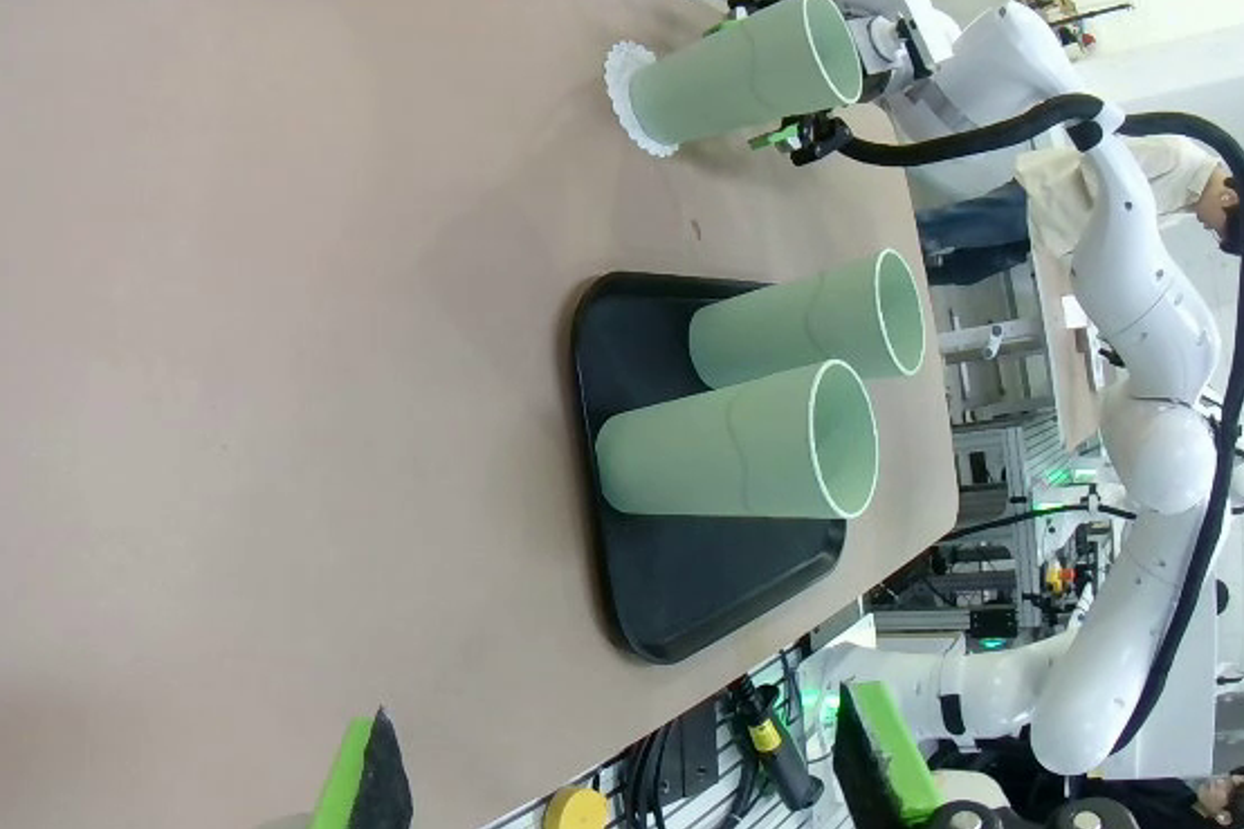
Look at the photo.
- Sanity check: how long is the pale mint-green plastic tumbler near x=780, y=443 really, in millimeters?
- 169 mm
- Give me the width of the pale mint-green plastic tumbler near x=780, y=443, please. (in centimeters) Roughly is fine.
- 7 cm
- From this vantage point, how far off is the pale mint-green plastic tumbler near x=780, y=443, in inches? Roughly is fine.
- 16 in
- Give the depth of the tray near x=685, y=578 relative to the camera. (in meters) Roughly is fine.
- 0.57 m
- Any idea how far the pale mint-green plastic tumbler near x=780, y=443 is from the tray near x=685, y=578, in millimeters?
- 191 mm
